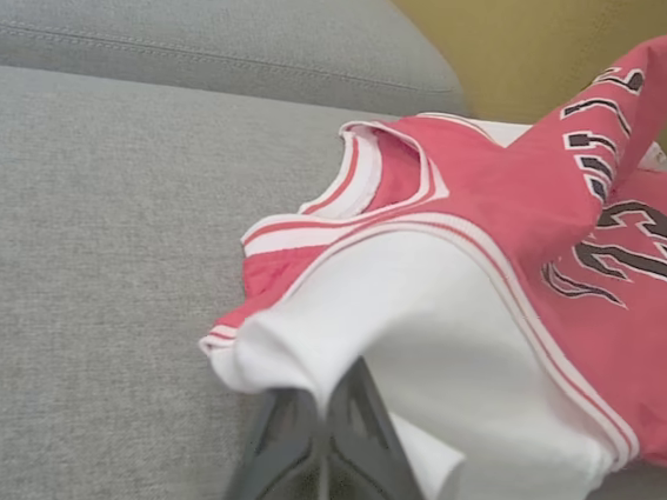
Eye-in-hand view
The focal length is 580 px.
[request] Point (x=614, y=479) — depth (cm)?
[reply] 19 centimeters
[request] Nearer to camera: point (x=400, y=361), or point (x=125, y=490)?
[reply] Point (x=400, y=361)
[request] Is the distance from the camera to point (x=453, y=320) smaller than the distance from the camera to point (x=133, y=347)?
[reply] Yep
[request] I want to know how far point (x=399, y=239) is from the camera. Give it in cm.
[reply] 14 centimeters
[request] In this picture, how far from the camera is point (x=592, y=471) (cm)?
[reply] 14 centimeters
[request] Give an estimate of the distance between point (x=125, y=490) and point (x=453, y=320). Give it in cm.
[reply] 10 centimeters
